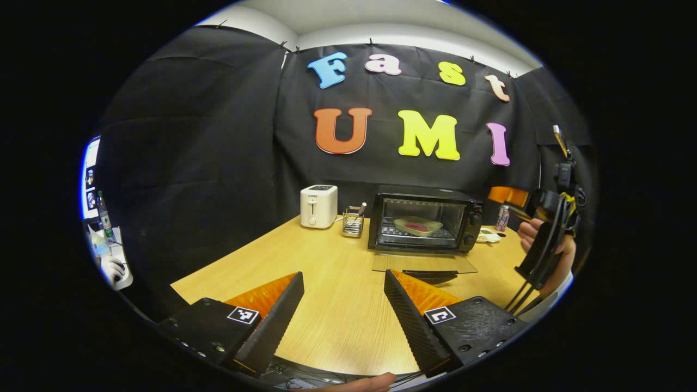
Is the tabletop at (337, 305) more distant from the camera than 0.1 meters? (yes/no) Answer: Yes
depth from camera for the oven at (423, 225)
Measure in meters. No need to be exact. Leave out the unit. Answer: 0.52
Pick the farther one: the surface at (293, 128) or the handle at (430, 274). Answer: surface at (293, 128)
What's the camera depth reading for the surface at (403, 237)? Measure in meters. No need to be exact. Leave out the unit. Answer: 0.48
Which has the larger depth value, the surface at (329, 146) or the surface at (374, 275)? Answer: surface at (329, 146)
